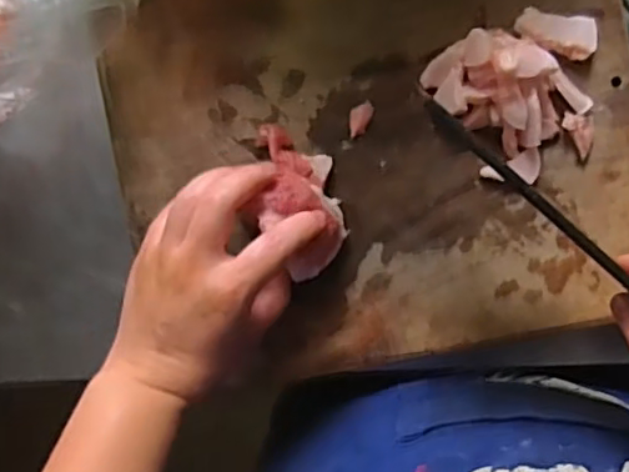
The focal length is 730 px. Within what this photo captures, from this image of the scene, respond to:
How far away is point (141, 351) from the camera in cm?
42.8

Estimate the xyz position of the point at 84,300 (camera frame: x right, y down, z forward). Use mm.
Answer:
(-163, 46, 537)

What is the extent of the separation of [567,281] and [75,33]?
367 millimetres

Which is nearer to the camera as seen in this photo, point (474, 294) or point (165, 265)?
point (165, 265)

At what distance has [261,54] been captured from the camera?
19.63 inches

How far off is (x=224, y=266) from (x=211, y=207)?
3.3cm

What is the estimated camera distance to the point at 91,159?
533 millimetres

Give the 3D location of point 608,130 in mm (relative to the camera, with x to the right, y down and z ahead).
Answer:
(195, -70, 475)

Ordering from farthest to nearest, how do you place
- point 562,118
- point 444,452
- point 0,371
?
point 0,371 → point 562,118 → point 444,452

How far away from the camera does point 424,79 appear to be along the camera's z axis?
19.02 inches

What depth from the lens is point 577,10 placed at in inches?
18.73

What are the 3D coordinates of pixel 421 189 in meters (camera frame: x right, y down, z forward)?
(0.073, -0.032, 0.496)

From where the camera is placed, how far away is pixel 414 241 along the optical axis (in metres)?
0.495

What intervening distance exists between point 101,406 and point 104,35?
244 mm

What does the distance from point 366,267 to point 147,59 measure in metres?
0.203

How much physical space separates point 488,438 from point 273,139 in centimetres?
23.1

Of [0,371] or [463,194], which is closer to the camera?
[463,194]

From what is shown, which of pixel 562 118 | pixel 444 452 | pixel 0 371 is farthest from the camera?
pixel 0 371

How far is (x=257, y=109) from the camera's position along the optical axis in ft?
1.640

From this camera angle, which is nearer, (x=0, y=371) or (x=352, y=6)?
(x=352, y=6)

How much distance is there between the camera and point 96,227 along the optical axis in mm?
535

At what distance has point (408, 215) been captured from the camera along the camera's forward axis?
1.629 feet

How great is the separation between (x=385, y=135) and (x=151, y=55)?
0.165 metres
